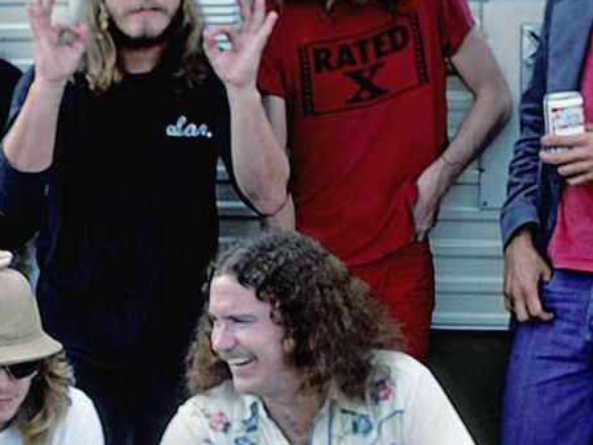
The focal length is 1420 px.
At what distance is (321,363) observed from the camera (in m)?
2.66

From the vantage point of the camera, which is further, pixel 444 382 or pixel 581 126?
pixel 444 382

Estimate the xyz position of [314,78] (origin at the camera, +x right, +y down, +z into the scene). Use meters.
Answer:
(0.04, -0.33, 3.32)

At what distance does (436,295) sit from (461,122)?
447 millimetres

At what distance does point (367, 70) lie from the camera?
131 inches

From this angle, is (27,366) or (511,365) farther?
(511,365)

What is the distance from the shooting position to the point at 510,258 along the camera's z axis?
3.21 m

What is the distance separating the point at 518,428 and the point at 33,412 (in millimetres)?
1081

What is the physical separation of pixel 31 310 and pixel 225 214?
101 cm

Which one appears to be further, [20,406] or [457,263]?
[457,263]

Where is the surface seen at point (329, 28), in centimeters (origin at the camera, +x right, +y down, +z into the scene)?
(8, -45, 332)

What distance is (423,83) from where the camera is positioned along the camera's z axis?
3.36 meters

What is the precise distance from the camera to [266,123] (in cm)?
305

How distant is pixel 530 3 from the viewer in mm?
3521

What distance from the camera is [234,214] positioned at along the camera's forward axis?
12.0 feet

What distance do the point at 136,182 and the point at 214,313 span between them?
63 centimetres

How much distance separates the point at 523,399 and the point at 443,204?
637mm

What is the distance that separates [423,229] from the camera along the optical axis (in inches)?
133

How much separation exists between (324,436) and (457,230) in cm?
107

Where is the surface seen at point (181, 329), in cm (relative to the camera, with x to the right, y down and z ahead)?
(-26, 24, 321)

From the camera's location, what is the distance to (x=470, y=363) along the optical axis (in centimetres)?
367
